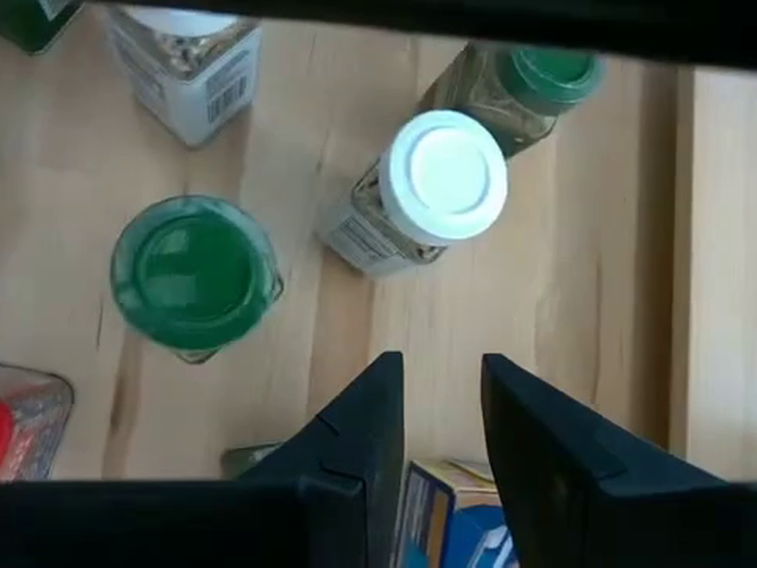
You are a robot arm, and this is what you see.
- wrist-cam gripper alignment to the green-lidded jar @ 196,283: Left: 7cm and up: 1cm.
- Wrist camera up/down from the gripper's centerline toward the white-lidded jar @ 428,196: Up.
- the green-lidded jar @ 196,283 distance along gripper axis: 4cm.
